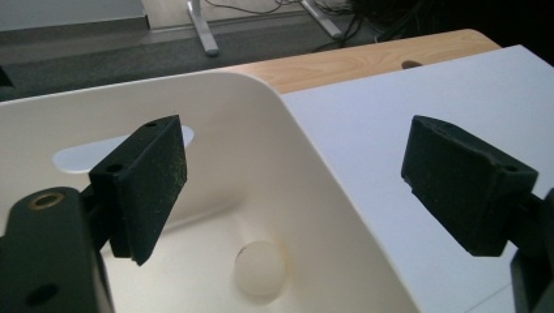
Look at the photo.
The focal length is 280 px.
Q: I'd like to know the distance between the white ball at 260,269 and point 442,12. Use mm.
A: 1713
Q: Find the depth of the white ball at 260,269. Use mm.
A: 228
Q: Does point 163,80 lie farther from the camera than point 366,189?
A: no
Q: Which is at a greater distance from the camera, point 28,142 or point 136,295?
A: point 136,295
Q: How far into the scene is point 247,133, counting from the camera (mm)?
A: 195
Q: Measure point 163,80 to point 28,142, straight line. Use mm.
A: 80
